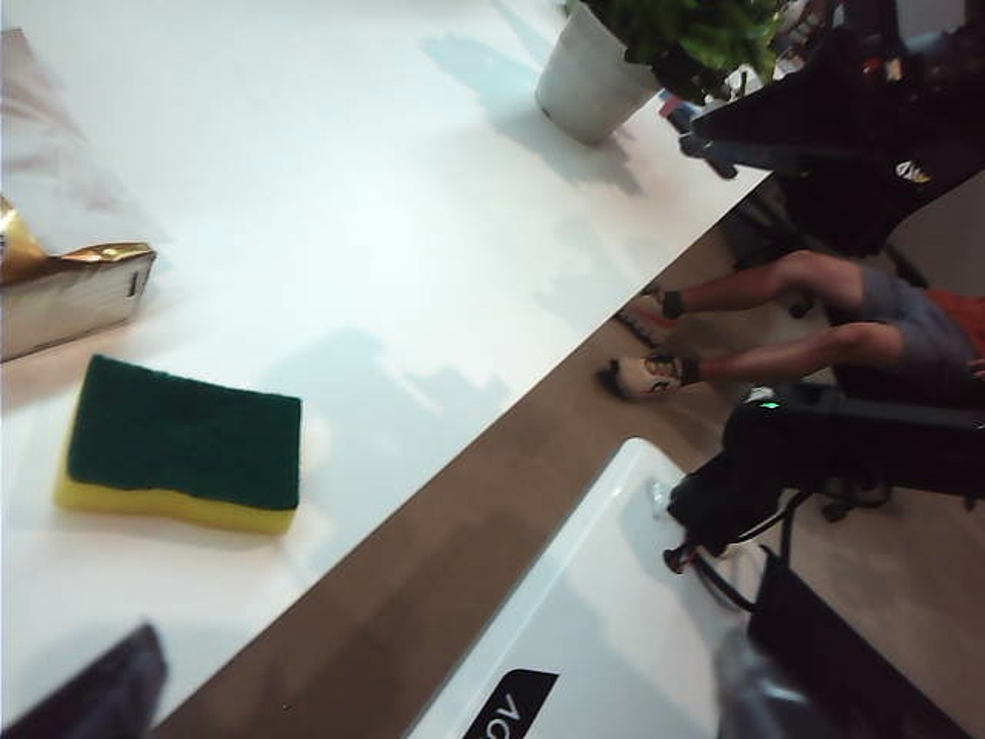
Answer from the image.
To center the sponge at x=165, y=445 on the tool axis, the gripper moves 150 mm to the left and 108 mm down.
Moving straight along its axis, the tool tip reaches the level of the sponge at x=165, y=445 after 202 mm.
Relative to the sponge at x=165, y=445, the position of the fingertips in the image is lower.
